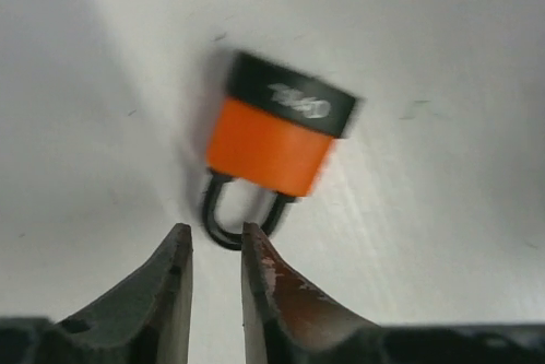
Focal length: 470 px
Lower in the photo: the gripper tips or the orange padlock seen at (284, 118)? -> the gripper tips
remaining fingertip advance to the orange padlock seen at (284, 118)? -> about 3.2 cm
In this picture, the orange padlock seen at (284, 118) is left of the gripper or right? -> right
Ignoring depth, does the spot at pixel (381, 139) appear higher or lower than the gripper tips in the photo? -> higher
